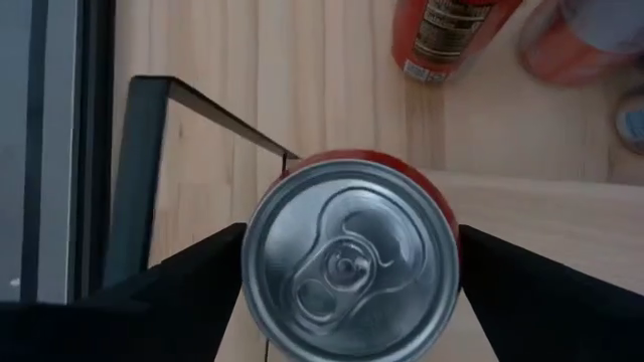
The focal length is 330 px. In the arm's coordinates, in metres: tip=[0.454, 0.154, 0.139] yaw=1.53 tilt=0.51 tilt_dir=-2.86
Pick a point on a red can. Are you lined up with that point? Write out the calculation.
Red can: at (352, 266)
Spot straight below the gripper: (354, 241)
Error right in the image ≈ 0.002 m
Error up in the image ≈ -0.006 m
Image right, in the arm's axes = (cos(yaw), sin(yaw)) = (cos(1.53), sin(1.53)) = (0.041, 0.999)
Image up, in the arm's axes = (-sin(yaw), cos(yaw)) = (-0.999, 0.041)
Move = error right × image right + error up × image up = 0.002 × (0.041, 0.999) + (-0.006) × (-0.999, 0.041) = (0.006, 0.002) m
Target = tip + move = (0.454, 0.154) + (0.006, 0.002) = (0.460, 0.156) m
Length of the move = √(0.006² + 0.002²) = 0.006 m
Lined up (within 0.02 m)? 0.006 < 0.02, so yes
